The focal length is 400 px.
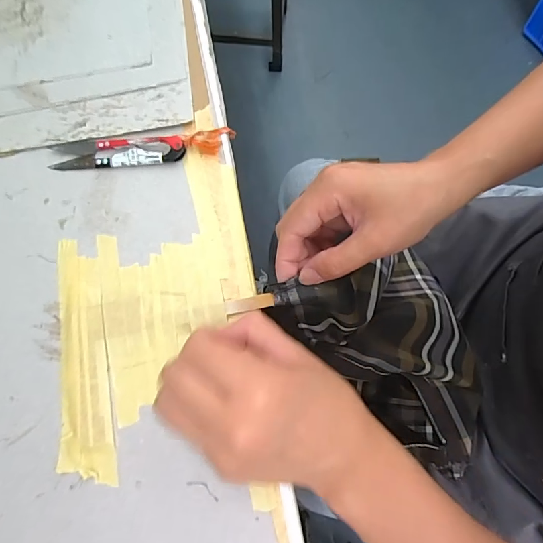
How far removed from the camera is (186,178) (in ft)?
0.982

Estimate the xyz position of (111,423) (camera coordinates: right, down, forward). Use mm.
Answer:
(-102, 96, 251)

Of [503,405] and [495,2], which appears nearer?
[503,405]

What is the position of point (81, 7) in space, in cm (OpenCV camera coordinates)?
(-16.9, -23.4, 35.1)

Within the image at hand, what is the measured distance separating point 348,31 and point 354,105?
9.56 inches

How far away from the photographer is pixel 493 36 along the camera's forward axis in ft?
3.985

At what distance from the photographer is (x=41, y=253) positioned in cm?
28.8

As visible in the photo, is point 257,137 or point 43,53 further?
point 257,137

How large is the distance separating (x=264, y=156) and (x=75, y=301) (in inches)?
36.20

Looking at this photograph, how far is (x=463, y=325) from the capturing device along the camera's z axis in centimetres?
41.6

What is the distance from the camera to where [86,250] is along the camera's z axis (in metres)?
0.287

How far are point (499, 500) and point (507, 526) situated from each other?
0.075 ft

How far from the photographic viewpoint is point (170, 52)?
1.101ft

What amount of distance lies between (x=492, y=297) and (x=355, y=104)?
39.55 inches

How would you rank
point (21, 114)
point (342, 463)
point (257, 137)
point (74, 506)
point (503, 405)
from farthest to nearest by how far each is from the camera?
1. point (257, 137)
2. point (503, 405)
3. point (21, 114)
4. point (74, 506)
5. point (342, 463)

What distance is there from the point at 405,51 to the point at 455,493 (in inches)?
49.44

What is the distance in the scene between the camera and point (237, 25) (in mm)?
1227

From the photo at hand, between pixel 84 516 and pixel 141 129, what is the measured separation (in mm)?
270

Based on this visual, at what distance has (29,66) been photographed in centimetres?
33.4

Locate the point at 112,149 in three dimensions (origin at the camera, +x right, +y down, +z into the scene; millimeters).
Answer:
(-123, -95, 306)

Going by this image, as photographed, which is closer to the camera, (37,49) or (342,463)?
(342,463)

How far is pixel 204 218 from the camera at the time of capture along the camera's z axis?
0.292 metres

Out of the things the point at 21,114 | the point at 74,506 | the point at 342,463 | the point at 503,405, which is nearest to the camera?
the point at 342,463
